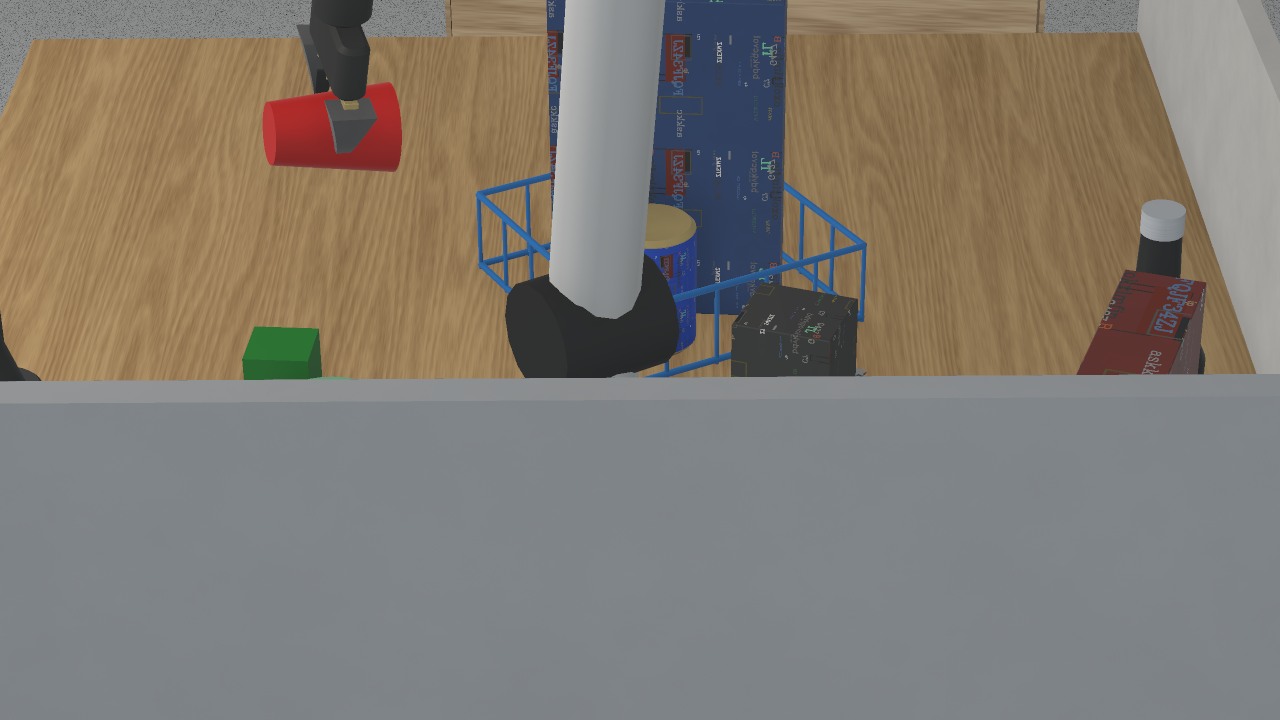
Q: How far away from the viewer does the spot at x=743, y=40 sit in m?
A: 2.44
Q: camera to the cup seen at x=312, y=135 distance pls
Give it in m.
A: 2.58
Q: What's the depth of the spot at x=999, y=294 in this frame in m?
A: 2.60
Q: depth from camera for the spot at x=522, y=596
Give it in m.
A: 1.44
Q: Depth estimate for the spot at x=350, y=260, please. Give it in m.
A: 2.66
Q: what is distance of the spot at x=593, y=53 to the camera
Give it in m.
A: 2.12
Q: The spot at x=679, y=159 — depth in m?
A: 2.50
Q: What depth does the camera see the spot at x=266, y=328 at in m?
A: 2.45
